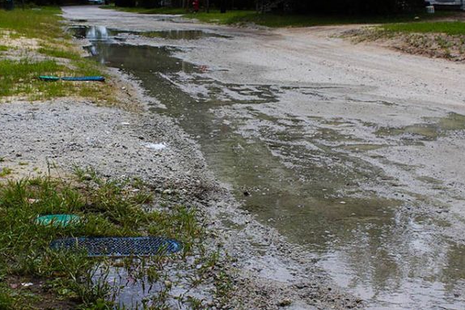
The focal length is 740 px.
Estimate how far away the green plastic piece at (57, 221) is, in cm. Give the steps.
Edge pixels: (35, 220), (81, 220)
True size ≈ 27.0 cm
Size in the image = 81 - 35 = 46 px
Depth = focal length × true size / size in the image = 740 × 27.0 / 46 = 434.3 cm
